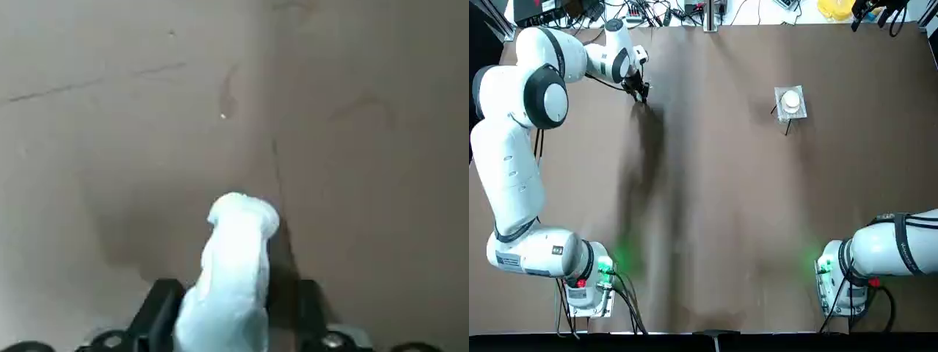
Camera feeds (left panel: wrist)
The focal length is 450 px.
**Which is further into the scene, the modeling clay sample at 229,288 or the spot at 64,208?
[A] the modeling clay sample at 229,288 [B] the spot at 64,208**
B

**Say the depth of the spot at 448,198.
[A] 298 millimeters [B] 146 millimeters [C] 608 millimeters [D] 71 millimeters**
B

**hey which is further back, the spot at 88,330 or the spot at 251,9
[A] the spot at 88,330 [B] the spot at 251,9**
A

